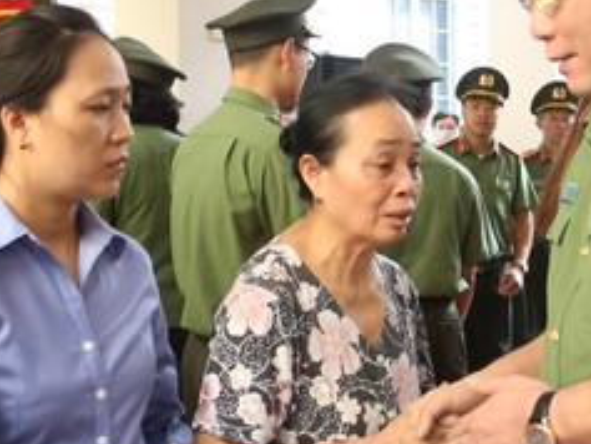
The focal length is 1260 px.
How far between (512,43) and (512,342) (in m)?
2.09

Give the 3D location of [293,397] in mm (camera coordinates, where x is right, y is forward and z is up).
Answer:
(-4, 1883, -265)

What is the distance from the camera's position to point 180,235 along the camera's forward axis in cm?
381

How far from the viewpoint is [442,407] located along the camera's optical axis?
174cm

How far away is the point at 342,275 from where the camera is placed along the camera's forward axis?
6.56ft

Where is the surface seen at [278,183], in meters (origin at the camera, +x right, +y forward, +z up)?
(-0.05, 3.67, 0.11)

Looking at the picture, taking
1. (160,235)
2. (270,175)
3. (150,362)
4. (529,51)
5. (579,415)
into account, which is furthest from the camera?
(529,51)

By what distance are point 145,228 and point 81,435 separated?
2.62 meters

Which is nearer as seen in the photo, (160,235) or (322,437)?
(322,437)

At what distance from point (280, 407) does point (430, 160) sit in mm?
2753

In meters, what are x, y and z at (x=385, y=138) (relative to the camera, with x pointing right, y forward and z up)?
(0.15, 2.07, 0.14)

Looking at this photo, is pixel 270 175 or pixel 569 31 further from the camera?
pixel 270 175

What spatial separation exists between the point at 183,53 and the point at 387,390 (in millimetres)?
4458

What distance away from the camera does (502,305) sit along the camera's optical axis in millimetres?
6870

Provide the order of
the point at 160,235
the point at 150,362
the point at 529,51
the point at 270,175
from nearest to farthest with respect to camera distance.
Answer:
the point at 150,362, the point at 270,175, the point at 160,235, the point at 529,51

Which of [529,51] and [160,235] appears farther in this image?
[529,51]

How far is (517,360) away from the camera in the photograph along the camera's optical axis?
6.66ft

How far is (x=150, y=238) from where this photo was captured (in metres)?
4.32

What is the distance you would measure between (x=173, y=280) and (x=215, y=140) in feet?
2.24

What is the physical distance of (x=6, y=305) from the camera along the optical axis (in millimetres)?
1704

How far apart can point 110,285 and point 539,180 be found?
21.0 feet

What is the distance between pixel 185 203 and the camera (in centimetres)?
380

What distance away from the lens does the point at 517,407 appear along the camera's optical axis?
163 cm
